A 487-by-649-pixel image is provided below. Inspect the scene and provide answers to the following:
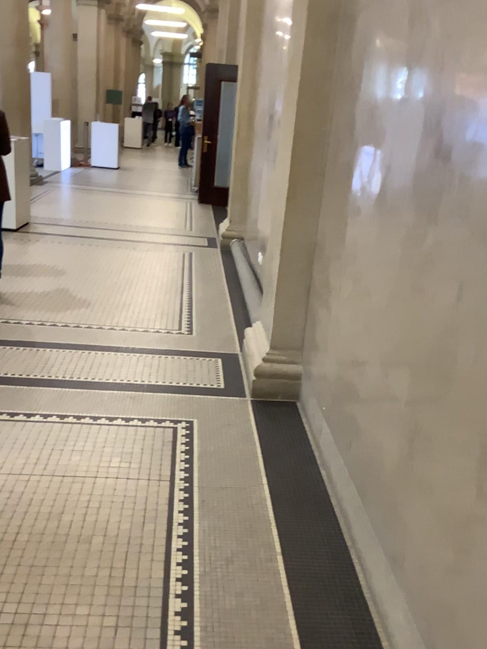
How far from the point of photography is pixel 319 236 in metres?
3.38

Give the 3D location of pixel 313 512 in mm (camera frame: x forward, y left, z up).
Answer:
(2642, -282, -762)

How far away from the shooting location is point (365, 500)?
235 cm

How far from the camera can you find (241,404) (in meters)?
3.60

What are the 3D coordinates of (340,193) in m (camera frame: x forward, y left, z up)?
(2.96, -0.43, 0.58)

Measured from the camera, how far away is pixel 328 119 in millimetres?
3218

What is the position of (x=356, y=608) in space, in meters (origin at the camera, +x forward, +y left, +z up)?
(2.12, -0.37, -0.93)

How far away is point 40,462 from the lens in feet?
9.25

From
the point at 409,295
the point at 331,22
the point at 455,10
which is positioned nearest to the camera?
the point at 455,10

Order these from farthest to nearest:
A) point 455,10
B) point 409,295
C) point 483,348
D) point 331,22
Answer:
point 331,22, point 409,295, point 455,10, point 483,348

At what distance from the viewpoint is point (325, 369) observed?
10.2ft

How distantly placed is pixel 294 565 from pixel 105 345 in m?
2.34

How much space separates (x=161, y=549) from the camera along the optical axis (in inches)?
91.5

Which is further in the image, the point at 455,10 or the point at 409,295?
the point at 409,295

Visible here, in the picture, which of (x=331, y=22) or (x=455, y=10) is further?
(x=331, y=22)

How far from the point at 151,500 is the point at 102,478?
0.26 metres

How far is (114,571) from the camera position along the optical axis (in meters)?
2.19

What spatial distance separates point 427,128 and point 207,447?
1769 millimetres

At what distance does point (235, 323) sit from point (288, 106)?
72.4 inches

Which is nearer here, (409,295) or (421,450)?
(421,450)

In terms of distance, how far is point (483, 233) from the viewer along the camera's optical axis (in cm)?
155

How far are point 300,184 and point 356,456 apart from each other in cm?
156

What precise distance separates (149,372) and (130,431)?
0.75 m
